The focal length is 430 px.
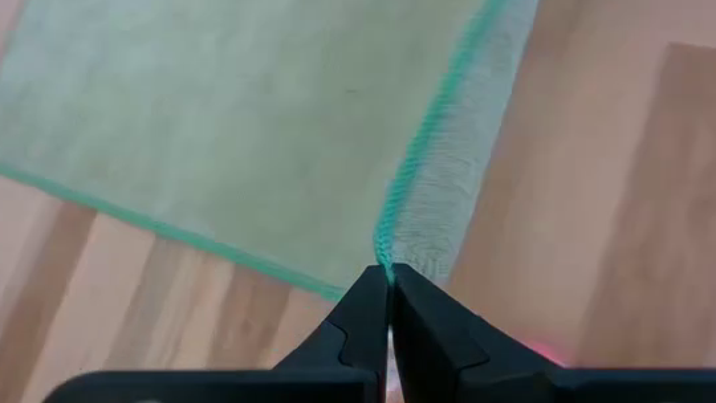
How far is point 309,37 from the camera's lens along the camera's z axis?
0.794ft

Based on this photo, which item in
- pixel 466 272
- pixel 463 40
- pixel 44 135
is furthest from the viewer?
pixel 44 135

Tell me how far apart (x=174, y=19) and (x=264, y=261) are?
16.5 cm

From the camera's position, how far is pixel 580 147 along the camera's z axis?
20.1cm

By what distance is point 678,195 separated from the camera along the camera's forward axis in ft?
0.619

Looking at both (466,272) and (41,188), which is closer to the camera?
(466,272)

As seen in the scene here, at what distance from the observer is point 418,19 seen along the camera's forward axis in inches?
9.08

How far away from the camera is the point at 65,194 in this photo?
256 mm

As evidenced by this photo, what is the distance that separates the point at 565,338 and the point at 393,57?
15.9 centimetres

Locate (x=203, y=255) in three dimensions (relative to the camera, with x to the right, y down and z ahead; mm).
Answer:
(-84, 29, 229)

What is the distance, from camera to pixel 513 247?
0.650ft

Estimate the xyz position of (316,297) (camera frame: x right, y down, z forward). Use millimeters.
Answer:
(-21, 48, 212)

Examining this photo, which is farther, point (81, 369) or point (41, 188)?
point (41, 188)

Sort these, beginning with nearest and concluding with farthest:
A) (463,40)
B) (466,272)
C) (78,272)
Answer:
(466,272) → (463,40) → (78,272)

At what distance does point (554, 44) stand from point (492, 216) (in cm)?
9.1

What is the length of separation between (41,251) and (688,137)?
0.347 m

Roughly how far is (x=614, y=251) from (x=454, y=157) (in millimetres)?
82

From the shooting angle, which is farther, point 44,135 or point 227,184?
point 44,135

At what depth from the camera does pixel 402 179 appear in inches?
8.47

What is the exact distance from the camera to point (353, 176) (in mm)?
221

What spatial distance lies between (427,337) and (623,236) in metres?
0.158

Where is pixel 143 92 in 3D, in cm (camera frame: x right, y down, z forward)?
(-13.1, -6.7, 25.9)

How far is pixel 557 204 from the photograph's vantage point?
198 millimetres
